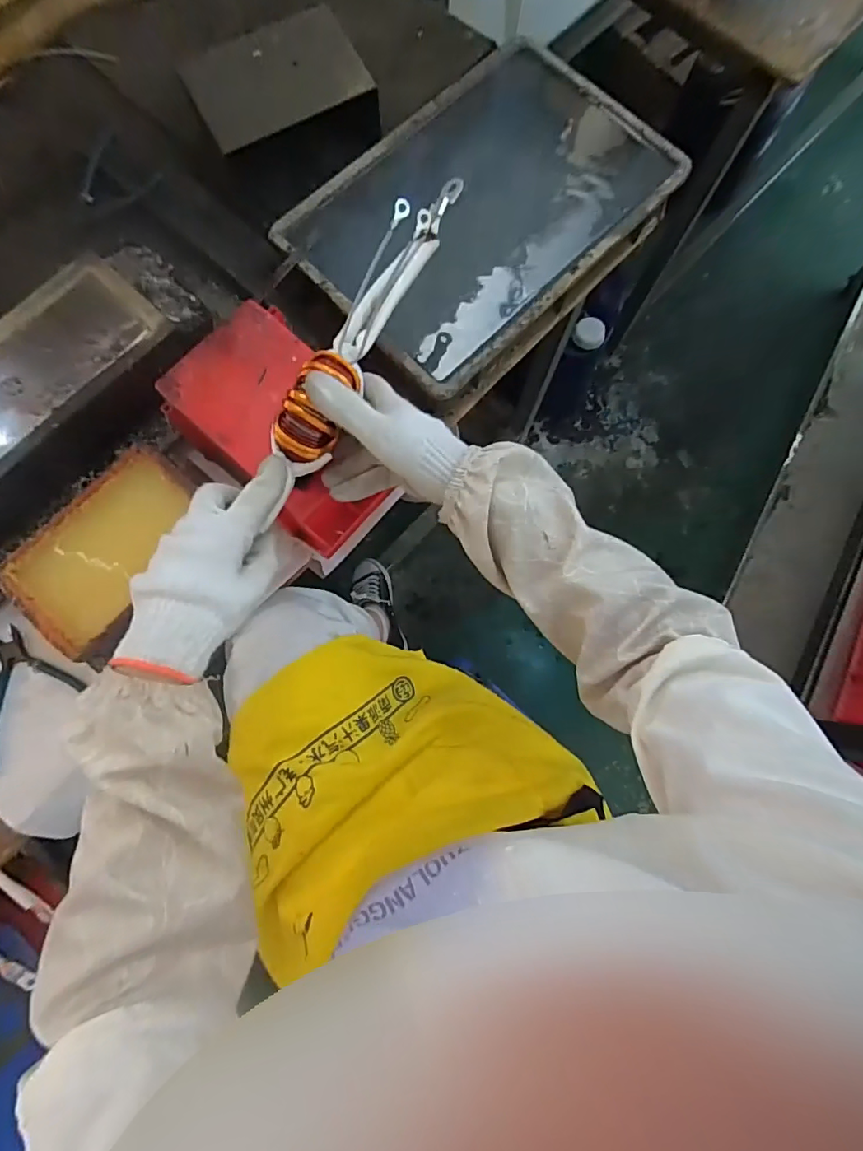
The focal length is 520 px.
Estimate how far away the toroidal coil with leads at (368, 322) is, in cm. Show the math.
Edges: (453, 178), (298, 478)
Actual size ≈ 29.3 cm
Apparent size = √((453 - 298)² + (478 - 178)²) = 338 px
Depth = focal length × actual size / apparent size = 520 × 29.3 / 338 = 45.1 cm
